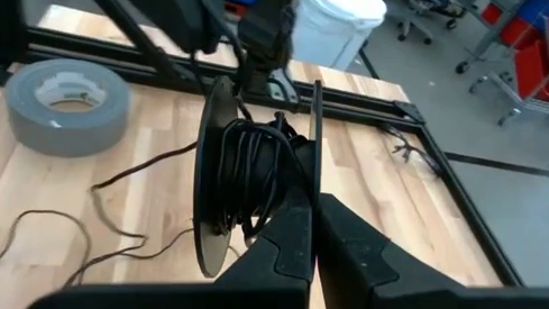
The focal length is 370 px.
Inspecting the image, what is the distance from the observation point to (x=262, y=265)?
0.064 meters

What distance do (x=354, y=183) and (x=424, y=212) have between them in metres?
0.127

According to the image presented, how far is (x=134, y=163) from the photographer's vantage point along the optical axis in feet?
1.547

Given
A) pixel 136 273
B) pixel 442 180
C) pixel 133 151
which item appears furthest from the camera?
pixel 442 180

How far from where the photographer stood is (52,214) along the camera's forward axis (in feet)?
1.280

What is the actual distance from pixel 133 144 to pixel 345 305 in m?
0.469

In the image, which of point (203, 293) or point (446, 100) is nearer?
point (203, 293)

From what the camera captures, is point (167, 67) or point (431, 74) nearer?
point (167, 67)

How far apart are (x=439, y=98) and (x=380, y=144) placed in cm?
240.2

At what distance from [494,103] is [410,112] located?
2.837 m

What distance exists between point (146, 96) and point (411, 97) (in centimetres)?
243.4

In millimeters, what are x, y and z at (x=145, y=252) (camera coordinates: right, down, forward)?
(-140, 105, 397)

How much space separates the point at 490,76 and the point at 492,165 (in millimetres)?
1132

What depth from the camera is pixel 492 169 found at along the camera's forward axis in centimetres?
233.1

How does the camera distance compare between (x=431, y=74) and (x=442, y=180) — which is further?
(x=431, y=74)

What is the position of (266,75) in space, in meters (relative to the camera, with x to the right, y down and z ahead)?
(-0.014, -0.135, 0.621)

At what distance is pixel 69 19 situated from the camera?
2.056ft

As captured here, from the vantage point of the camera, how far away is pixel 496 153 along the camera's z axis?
250.0 cm

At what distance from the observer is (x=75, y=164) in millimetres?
441

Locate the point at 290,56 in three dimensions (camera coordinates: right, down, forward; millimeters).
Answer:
(27, -167, 615)

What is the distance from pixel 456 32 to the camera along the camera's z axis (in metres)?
4.113

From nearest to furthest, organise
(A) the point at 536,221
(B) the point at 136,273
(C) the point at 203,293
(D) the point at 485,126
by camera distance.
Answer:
(C) the point at 203,293
(B) the point at 136,273
(A) the point at 536,221
(D) the point at 485,126

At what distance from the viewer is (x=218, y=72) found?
0.642 meters
